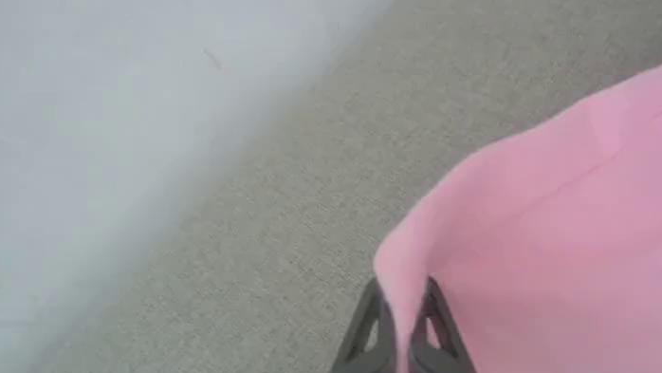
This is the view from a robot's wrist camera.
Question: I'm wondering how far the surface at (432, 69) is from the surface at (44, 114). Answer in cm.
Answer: around 26.5 cm

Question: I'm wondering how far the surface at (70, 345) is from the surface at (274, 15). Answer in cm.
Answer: around 28.7 cm

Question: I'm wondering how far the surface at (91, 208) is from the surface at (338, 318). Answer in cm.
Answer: around 27.4 cm

